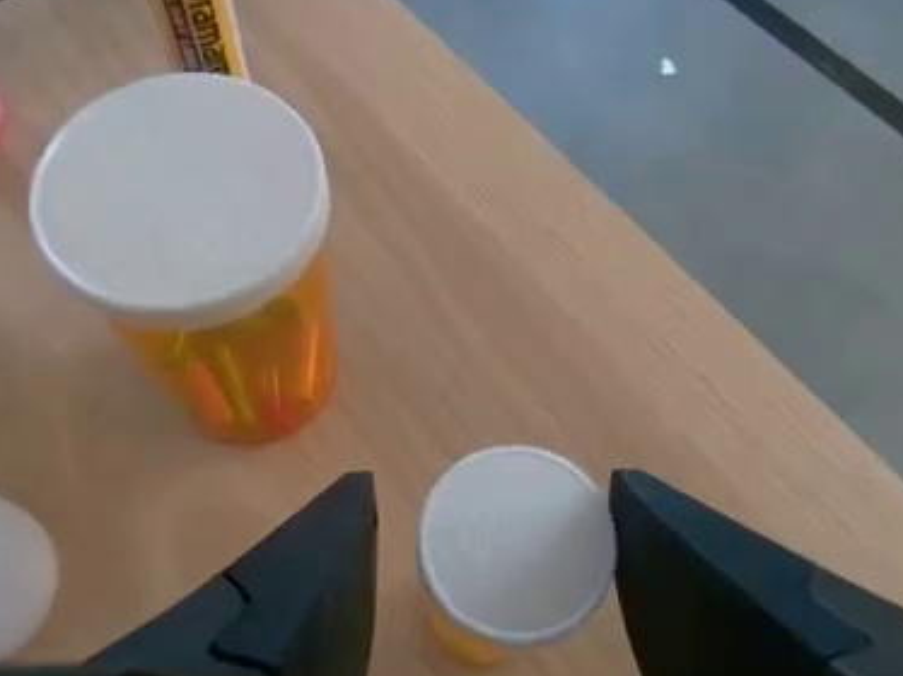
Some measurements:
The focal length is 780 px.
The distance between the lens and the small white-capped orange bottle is 10.0 centimetres.
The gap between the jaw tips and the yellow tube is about 12.8 centimetres.
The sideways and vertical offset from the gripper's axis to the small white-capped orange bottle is 0.1 centimetres to the right and 0.2 centimetres down.
